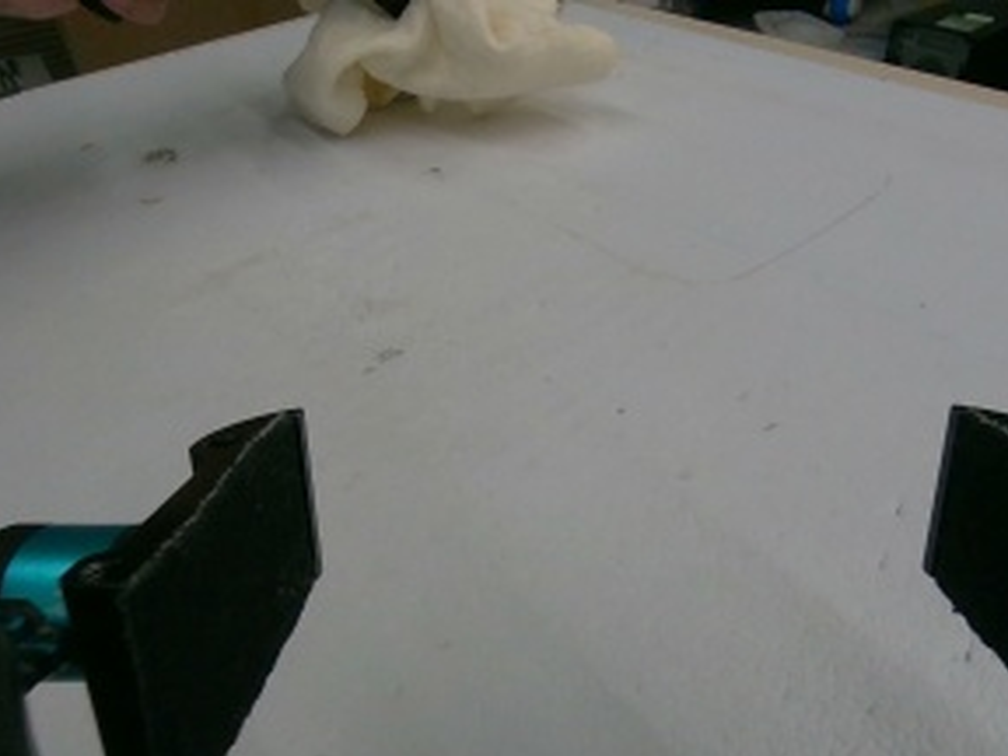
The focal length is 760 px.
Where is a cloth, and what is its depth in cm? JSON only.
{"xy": [449, 54], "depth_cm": 37.8}
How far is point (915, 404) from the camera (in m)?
0.228
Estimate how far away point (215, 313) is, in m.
0.285
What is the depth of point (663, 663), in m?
0.170
